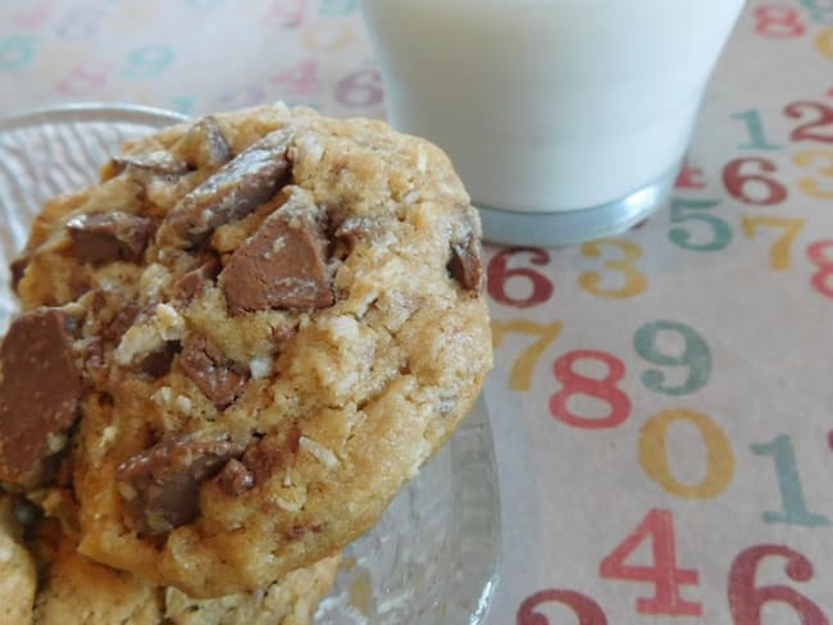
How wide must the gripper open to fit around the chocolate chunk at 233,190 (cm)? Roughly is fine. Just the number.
1

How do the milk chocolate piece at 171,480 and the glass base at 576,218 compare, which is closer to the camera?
milk chocolate piece

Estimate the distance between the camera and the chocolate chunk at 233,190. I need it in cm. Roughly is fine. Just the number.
24

